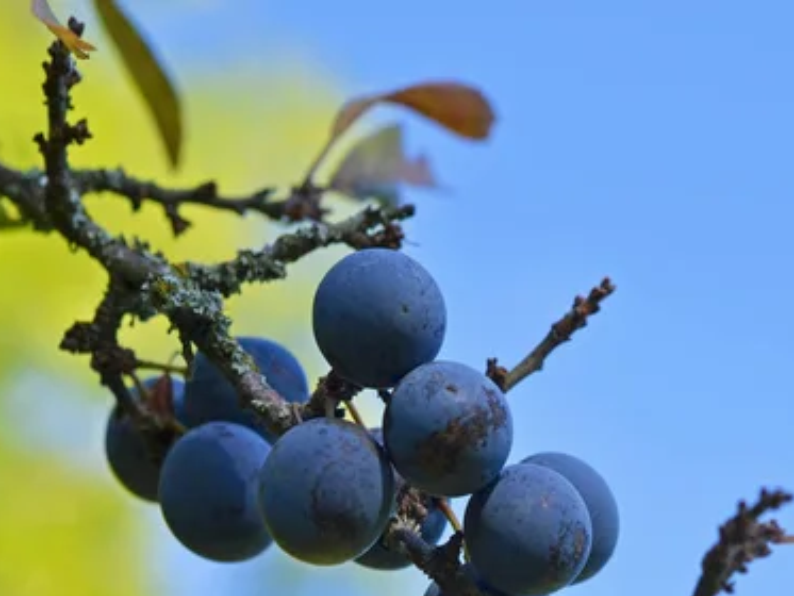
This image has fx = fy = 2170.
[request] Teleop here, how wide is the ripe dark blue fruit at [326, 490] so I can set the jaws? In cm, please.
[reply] about 1.3 centimetres
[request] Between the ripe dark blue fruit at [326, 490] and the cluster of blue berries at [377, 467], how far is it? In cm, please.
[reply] about 0.6 centimetres
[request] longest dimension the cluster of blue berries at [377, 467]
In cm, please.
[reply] about 4.6 centimetres
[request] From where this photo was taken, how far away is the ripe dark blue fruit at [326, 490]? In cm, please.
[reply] about 19.3 centimetres
